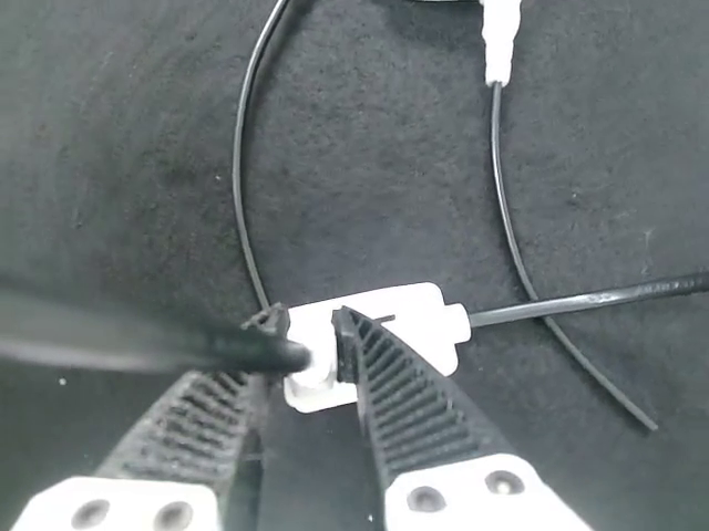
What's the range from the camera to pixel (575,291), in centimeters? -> About 16.7 cm from the camera.
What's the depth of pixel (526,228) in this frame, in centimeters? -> Depth: 17.0 cm.
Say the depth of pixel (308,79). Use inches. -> Estimated at 6.9 in.
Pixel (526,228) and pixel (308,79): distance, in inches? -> I get 3.6 in.
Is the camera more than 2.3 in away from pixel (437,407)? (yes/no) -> Yes.
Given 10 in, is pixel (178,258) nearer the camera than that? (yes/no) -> Yes.
